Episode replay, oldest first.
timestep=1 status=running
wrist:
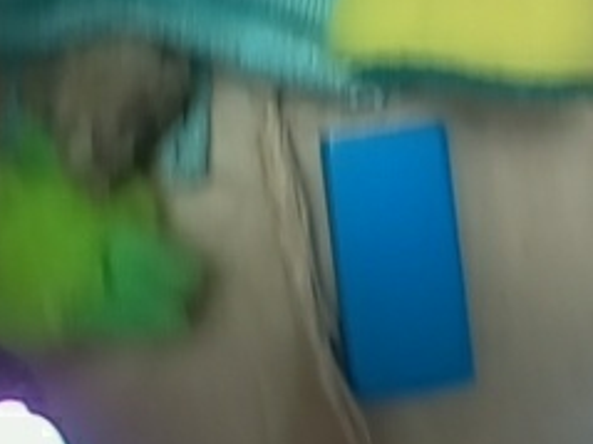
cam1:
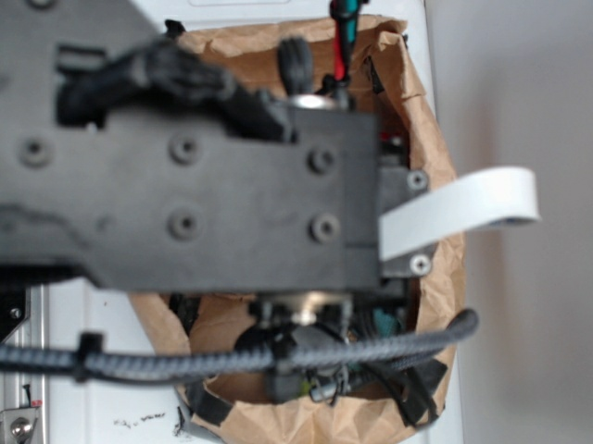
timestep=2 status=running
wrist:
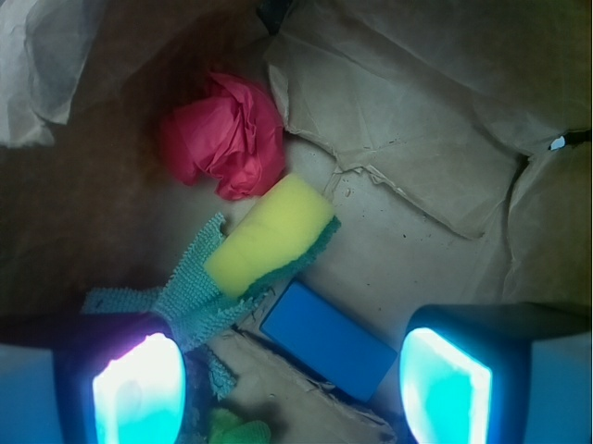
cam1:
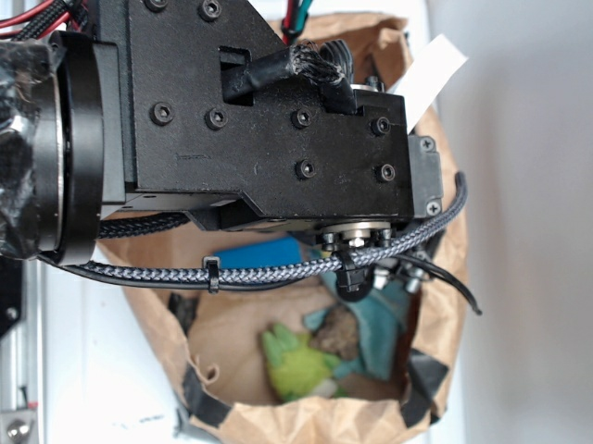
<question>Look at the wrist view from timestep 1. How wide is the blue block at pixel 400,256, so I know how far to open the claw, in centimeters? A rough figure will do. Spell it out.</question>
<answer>Three centimetres</answer>
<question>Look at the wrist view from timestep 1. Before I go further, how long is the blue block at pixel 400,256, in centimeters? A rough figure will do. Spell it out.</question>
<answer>Six centimetres</answer>
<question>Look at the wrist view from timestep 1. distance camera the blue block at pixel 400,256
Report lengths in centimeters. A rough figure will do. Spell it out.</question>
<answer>Nineteen centimetres</answer>
